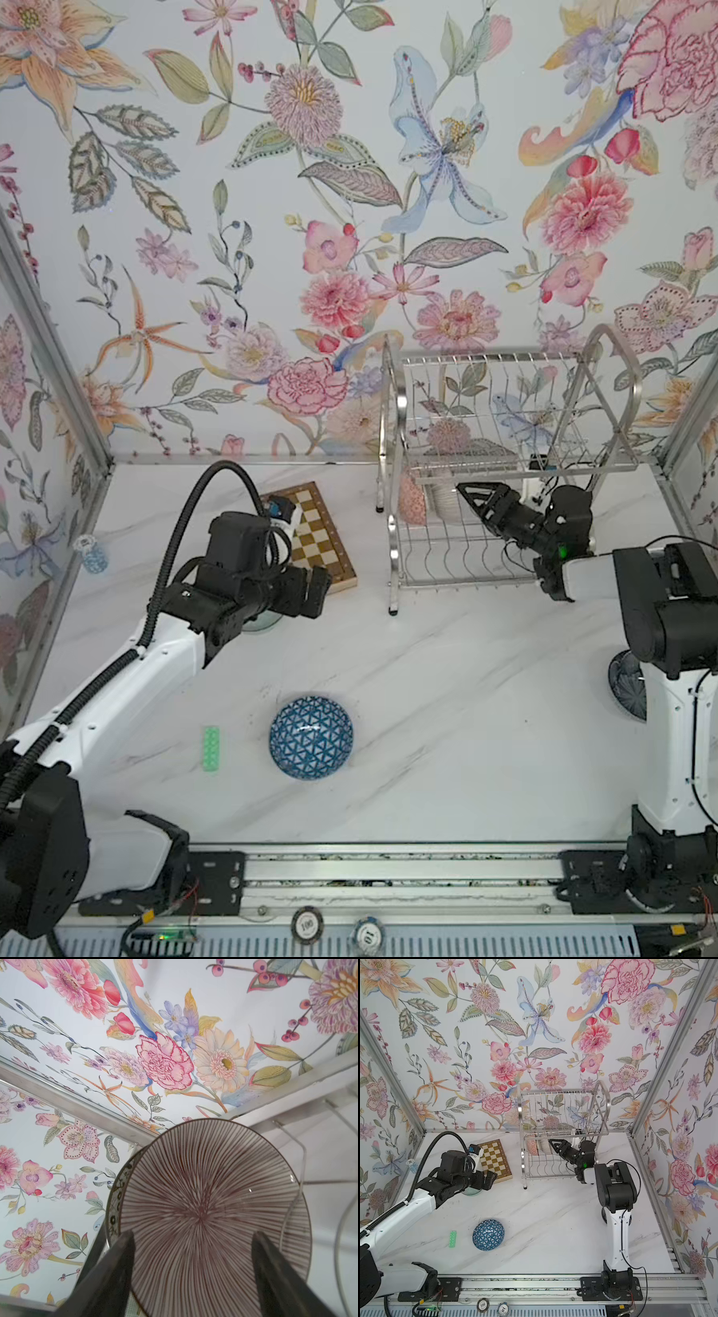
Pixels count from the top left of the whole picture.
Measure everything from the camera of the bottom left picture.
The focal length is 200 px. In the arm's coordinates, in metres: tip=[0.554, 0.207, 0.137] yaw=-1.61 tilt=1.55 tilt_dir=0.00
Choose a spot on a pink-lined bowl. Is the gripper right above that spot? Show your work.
Pink-lined bowl: at (206, 1213)
Where the gripper would land: (349, 1307)
Gap right in the image ≈ -0.027 m
Gap up in the image ≈ 0.048 m
Image right, in the arm's axes = (cos(yaw), sin(yaw)) = (cos(-1.61), sin(-1.61)) = (-0.039, -0.999)
Image up, in the arm's axes = (-sin(yaw), cos(yaw)) = (0.999, -0.039)
Move = gap right × image right + gap up × image up = -0.027 × (-0.039, -0.999) + 0.048 × (0.999, -0.039) = (0.049, 0.025) m
Goal = tip + move = (0.554, 0.207) + (0.049, 0.025) = (0.603, 0.232) m
Length of the move = √(0.049² + 0.025²) = 0.055 m
Lined up (within 0.02 m)? 0.055 ≥ 0.02, so no
